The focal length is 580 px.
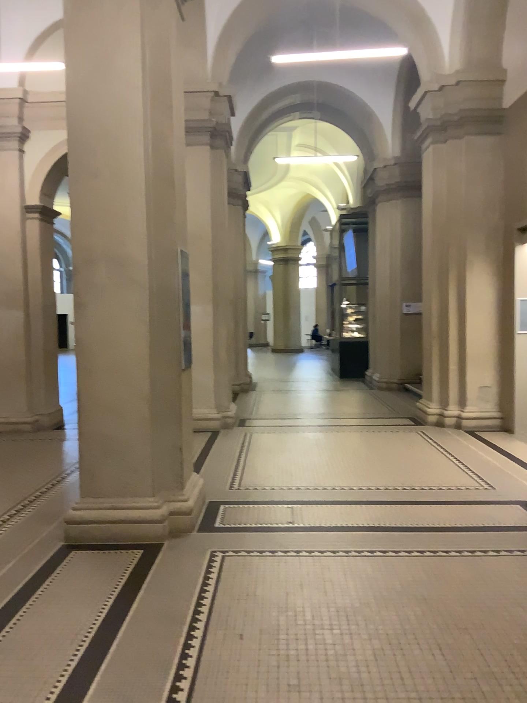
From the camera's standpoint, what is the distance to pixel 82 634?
282 centimetres

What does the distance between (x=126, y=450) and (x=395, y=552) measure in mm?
1976

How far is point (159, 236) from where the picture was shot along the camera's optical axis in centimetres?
425

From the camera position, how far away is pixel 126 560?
148 inches

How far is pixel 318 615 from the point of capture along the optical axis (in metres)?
3.02

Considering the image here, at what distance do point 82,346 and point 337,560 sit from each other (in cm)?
226

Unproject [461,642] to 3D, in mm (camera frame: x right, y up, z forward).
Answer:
(936, -1406, 2748)

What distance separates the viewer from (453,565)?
360 cm

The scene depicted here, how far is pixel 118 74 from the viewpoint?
13.4 feet

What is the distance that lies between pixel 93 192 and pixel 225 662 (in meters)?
3.05

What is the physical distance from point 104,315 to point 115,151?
1156 millimetres

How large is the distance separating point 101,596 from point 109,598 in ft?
0.21

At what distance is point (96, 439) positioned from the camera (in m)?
4.15

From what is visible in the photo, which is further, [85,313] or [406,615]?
[85,313]

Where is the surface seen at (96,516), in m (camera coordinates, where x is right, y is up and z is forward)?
(-1.16, -1.20, 4.06)

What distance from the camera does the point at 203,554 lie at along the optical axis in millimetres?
3801

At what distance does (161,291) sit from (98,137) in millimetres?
1145

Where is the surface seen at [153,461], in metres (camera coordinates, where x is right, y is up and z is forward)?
(-0.78, -0.85, 4.21)

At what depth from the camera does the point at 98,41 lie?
404cm
